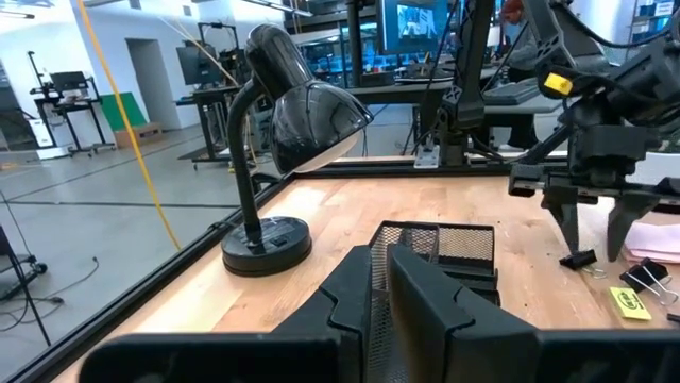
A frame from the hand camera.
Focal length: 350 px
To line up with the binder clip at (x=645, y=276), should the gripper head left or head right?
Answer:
right
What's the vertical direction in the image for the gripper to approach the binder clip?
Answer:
down
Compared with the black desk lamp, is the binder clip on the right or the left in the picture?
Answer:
right
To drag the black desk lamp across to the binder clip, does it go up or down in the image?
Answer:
down
